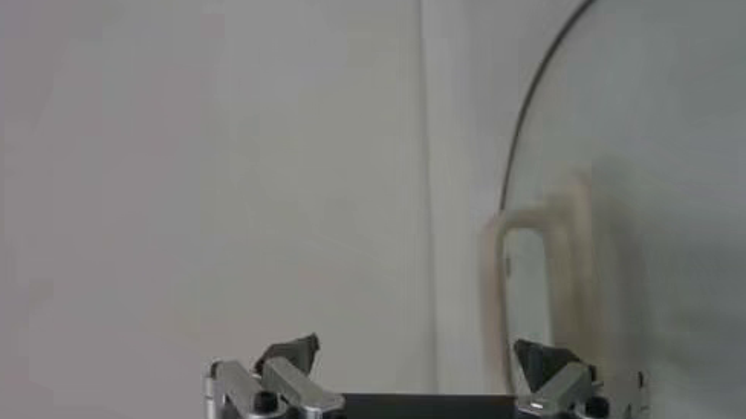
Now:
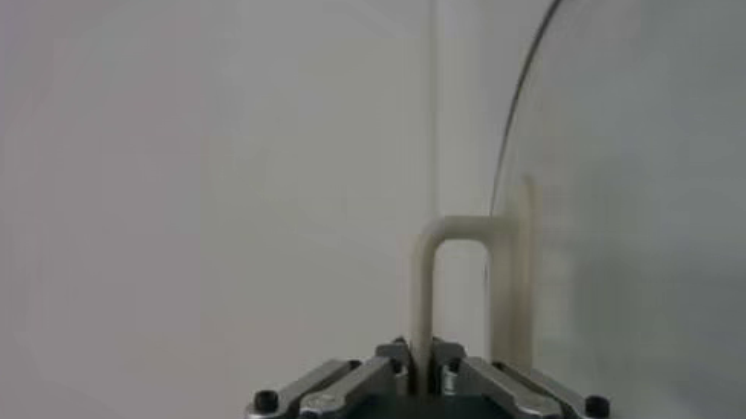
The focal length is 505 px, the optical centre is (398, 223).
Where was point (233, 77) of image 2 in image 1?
[220, 89]
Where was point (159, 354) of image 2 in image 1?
[155, 365]
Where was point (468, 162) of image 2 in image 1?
[454, 166]
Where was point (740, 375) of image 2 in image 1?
[718, 350]
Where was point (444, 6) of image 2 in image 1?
[424, 16]
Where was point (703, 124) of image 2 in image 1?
[676, 124]
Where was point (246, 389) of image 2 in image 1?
[243, 397]
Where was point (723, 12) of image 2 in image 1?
[689, 23]
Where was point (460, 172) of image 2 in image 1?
[447, 175]
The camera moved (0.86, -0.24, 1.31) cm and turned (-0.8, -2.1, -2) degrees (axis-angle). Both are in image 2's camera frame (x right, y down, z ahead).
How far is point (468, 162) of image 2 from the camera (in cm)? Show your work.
Match in image 1: (454, 166)
Lens distortion: small
Without the rotation = (454, 166) rotated by (0.8, 2.1, 2) degrees = (475, 161)
Parallax in x = 475 - 468 = 7 px, too small to triangulate
Depth ≈ 45.3 cm
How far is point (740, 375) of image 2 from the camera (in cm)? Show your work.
Match in image 1: (718, 350)
Lens distortion: small
Without the rotation = (718, 350) rotated by (0.8, 2.1, 2) degrees = (739, 357)
Parallax in y = 357 - 375 = -18 px
Pixels from centre = 357 - 223 = 134 px
Depth = (focal length × move down - pixels from centre × move ahead) / parallax = (505 × (-0.24) - 134 × 1.31) / (-18) = (-121.2 - 175.54) / (-18) = -296.74 / (-18) = 16.5 cm
